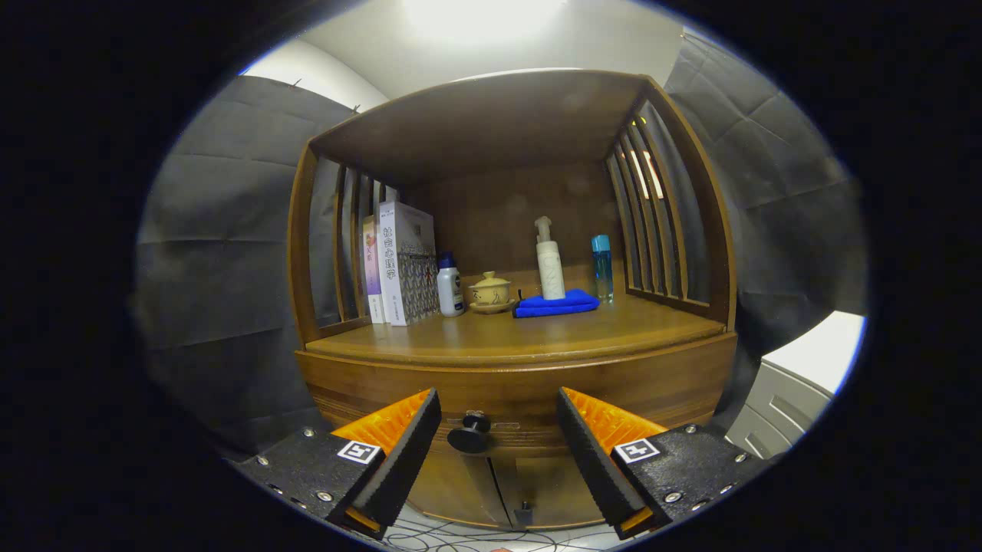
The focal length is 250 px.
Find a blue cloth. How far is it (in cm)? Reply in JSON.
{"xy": [578, 301], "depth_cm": 39.4}
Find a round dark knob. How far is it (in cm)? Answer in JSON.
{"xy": [465, 438], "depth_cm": 17.9}
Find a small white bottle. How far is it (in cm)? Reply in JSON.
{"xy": [448, 277], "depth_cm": 46.2}
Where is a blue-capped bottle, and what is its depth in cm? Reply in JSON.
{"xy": [601, 242], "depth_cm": 44.2}
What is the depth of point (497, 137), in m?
0.40
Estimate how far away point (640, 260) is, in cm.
43.1
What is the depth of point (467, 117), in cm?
32.2
